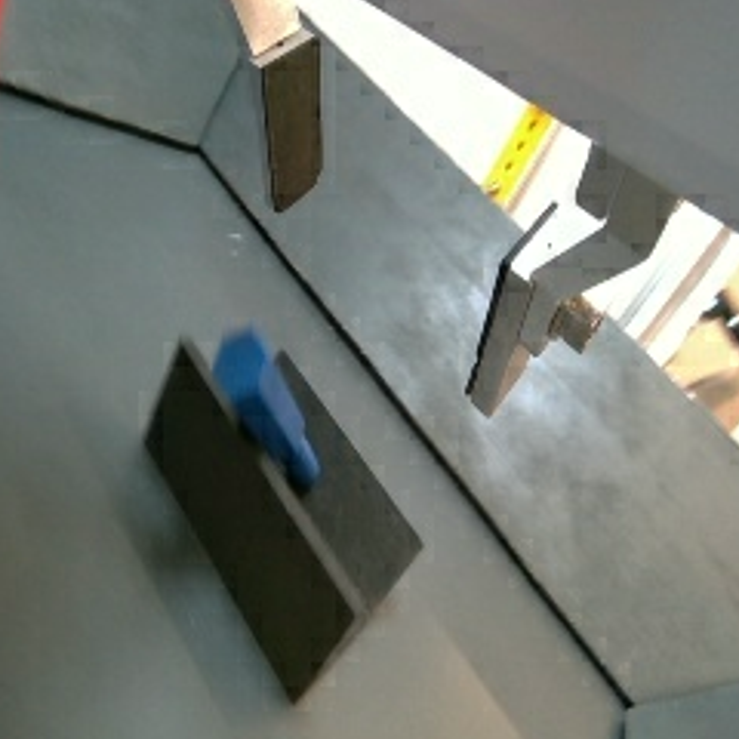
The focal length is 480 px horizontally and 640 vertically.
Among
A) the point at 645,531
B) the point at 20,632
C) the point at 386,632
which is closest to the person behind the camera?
the point at 20,632

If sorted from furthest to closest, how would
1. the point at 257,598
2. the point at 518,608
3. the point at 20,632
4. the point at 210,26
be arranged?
the point at 210,26, the point at 518,608, the point at 257,598, the point at 20,632

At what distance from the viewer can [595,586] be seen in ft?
1.240

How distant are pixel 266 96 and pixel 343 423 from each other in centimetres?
23.9

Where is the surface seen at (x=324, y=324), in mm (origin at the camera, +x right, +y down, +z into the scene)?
(-42, -31, 449)

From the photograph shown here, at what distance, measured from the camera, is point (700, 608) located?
37.6 centimetres

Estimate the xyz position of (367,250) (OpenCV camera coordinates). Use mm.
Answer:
(-2, -88, 477)

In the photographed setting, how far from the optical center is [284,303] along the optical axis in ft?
1.396

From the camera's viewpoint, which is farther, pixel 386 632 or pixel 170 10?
pixel 170 10

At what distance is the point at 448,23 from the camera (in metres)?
0.073

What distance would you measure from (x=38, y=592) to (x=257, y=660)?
0.278 feet

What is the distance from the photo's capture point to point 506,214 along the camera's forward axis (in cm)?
49.8

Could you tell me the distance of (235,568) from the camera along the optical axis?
208mm

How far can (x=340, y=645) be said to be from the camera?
0.189 m

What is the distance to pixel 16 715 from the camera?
5.52 inches

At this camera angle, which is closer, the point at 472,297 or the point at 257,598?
the point at 257,598

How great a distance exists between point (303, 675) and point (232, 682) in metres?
0.028

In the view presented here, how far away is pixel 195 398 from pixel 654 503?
37.2cm

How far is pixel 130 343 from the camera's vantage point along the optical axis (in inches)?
10.68

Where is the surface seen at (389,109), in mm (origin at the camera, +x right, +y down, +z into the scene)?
(22, -218, 539)

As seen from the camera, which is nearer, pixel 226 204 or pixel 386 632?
pixel 386 632

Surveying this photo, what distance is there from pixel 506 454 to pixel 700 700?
0.179 m

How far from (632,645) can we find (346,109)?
0.468 meters
